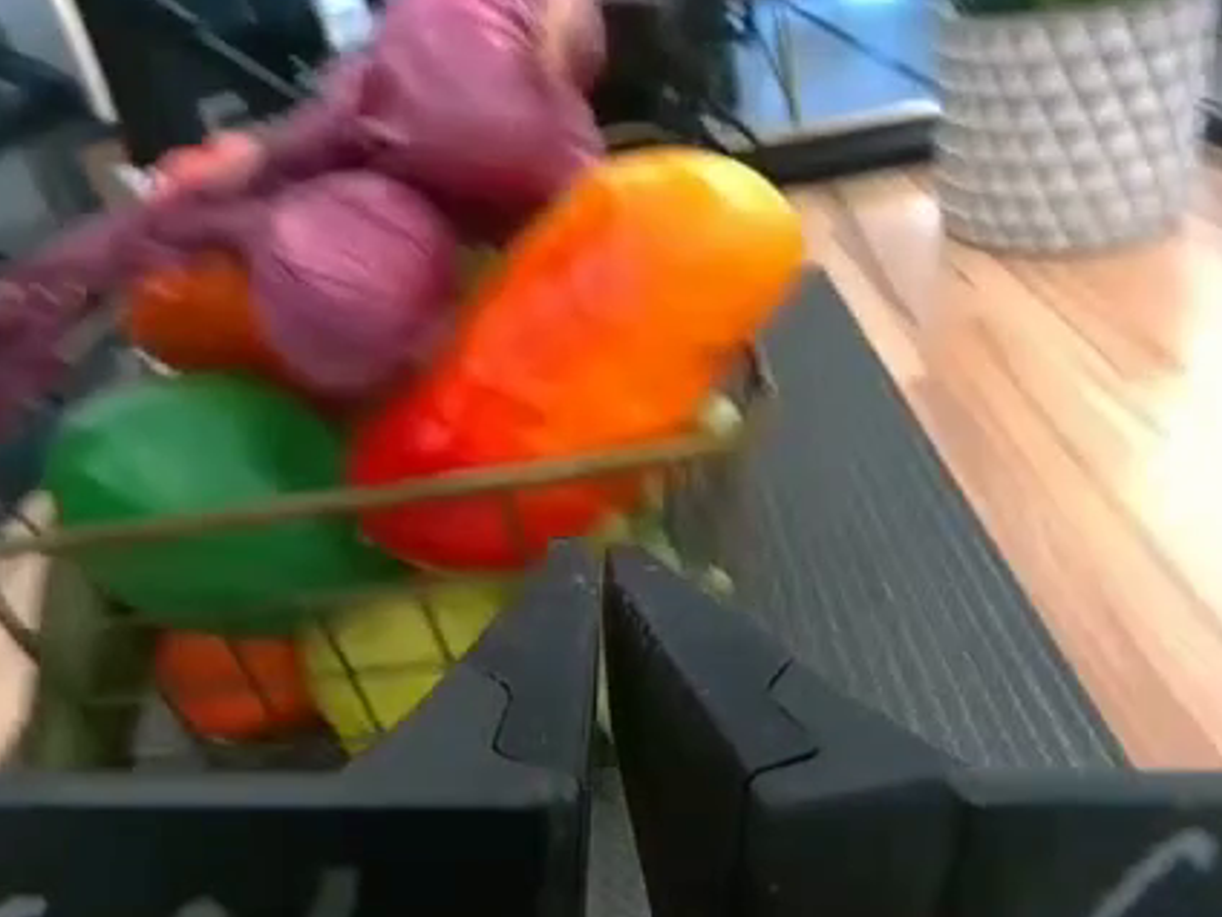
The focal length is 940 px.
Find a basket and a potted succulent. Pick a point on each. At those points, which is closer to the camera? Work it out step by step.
Basket: at (266, 702), depth ≈ 29.0 cm
Potted succulent: at (1079, 24), depth ≈ 45.3 cm
Depths: 29.0 < 45.3
Closer to the camera: basket
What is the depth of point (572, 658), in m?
0.07
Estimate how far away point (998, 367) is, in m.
0.42
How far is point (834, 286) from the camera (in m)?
0.52
